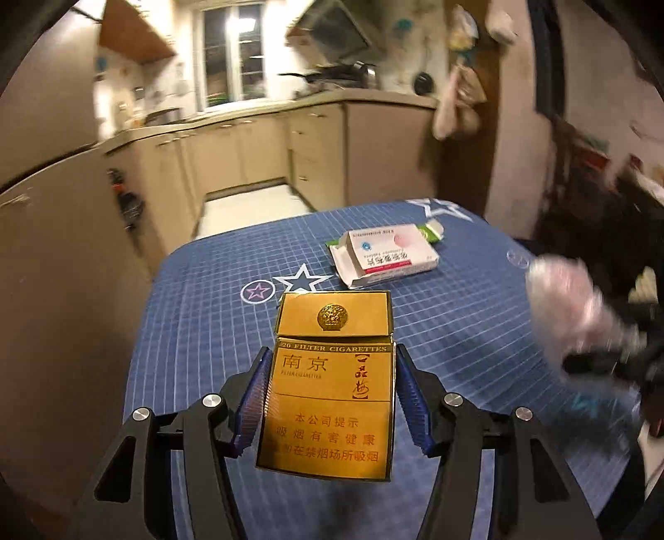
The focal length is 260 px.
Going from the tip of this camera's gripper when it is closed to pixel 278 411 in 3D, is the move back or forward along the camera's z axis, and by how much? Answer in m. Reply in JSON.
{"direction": "back", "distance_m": 0.036}

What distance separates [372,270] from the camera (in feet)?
0.914

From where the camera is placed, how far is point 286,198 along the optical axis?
6.607 feet

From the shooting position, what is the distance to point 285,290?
29.1 centimetres

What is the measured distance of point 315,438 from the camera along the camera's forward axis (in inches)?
3.43

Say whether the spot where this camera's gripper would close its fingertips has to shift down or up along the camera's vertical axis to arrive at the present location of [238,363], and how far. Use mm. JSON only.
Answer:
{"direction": "down", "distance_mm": 39}

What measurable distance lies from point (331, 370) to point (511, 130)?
1268 millimetres

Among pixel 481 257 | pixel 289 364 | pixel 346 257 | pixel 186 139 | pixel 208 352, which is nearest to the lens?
pixel 289 364

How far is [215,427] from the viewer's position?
0.065 metres

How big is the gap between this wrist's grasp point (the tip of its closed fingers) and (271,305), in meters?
0.155

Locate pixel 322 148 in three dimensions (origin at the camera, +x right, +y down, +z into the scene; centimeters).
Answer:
(-4.3, -67.4, 116.2)

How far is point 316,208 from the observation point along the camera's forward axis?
5.111 feet

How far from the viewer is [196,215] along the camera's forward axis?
5.230 feet

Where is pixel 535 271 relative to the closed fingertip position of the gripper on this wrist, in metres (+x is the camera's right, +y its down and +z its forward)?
(0.146, -0.042, 0.008)

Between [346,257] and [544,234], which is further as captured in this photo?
[544,234]

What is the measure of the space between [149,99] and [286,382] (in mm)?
2888

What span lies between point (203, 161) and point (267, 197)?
0.744 m

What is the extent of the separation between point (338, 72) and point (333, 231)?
1346 millimetres

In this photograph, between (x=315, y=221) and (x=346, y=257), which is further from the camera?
(x=315, y=221)

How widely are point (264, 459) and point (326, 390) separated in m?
0.040

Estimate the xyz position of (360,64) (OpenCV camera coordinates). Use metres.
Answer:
(0.154, -1.149, 0.972)

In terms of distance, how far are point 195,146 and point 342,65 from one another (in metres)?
1.432

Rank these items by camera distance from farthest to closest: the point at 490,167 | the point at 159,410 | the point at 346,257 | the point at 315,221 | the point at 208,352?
the point at 490,167
the point at 315,221
the point at 346,257
the point at 208,352
the point at 159,410

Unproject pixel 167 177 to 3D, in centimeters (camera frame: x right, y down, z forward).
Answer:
(-78.8, -50.7, 96.9)

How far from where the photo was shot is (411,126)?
0.933 metres

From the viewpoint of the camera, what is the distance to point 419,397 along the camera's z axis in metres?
0.077

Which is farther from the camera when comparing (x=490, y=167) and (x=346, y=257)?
(x=490, y=167)
